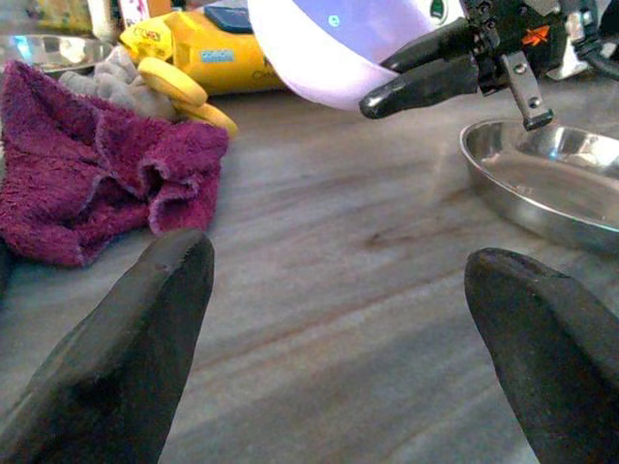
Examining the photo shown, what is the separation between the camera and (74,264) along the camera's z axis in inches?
6.87

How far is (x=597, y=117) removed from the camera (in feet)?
1.335

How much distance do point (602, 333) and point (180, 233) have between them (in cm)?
8.2

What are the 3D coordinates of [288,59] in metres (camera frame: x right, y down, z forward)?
(-0.013, -0.090, 0.207)

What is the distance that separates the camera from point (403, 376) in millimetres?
148

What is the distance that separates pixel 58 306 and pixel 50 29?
48.4cm

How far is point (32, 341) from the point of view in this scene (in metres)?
0.146

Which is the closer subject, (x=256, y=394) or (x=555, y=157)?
(x=256, y=394)

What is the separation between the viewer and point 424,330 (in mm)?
167

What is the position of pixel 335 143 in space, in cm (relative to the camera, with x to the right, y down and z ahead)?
(1.8, -6.7, 30.4)

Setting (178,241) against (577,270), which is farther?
(577,270)

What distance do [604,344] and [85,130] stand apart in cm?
23.4

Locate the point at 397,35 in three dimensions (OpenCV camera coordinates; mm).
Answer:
(58, -134, 268)

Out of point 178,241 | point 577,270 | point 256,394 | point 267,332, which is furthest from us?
point 577,270

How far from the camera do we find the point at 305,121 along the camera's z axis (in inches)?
13.13

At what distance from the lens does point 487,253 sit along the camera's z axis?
0.093 metres

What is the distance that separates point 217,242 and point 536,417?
6.26 inches

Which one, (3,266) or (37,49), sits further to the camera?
(37,49)

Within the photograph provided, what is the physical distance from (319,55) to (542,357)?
173 mm

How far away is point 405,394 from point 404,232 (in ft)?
0.326

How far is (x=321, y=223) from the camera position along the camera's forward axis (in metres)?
0.220

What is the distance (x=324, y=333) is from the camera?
161mm

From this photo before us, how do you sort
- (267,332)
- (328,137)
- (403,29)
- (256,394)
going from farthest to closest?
(328,137) > (403,29) > (267,332) > (256,394)
